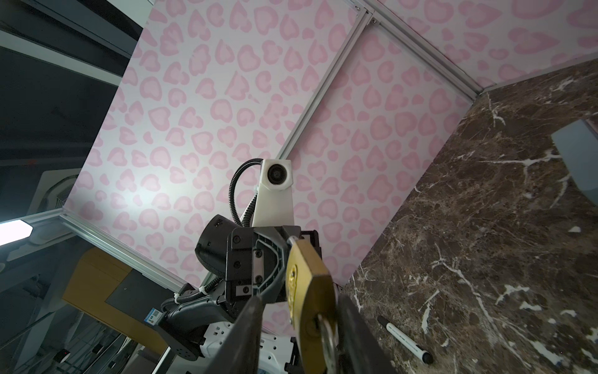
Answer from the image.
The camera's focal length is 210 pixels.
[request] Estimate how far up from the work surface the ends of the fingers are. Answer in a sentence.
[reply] I'd estimate 32.0 cm.
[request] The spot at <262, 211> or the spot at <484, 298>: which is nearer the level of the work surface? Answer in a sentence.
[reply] It's the spot at <484, 298>.
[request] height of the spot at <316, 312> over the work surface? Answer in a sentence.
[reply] It's 31.8 cm up.
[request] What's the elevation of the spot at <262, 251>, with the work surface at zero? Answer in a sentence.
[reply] Its height is 33.3 cm.
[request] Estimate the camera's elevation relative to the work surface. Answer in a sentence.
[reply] It's 35.5 cm up.
